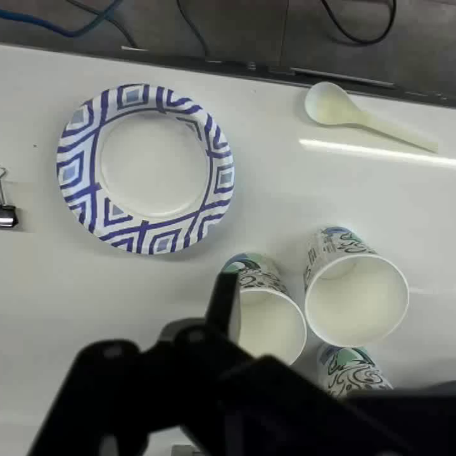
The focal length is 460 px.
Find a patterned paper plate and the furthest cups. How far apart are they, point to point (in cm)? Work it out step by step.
Patterned paper plate: at (146, 167), depth ≈ 43.7 cm
Furthest cups: at (352, 375), depth ≈ 44.9 cm
Gap across the image ≈ 28.0 cm
Depth gap = 44.9 − 43.7 = 1.2 cm
Total distance = √(gap across the image² + depth gap²) = √(28.0² + 1.2²) = 28.0 cm
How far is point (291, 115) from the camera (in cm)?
43.7
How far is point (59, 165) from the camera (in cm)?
39.7
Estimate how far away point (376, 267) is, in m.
0.426
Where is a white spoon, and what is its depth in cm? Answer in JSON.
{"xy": [358, 114], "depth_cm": 43.8}
